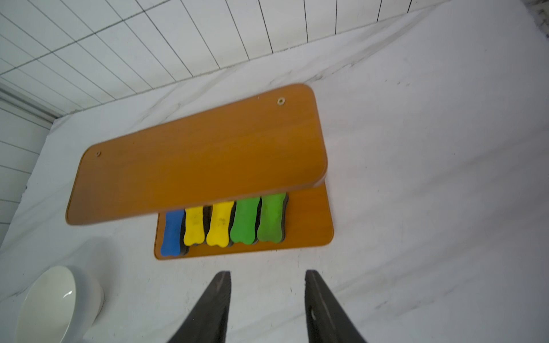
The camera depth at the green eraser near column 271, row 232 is 26.1 centimetres.
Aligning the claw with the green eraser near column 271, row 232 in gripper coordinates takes 0.4 centimetres to the right and 9.8 centimetres down.
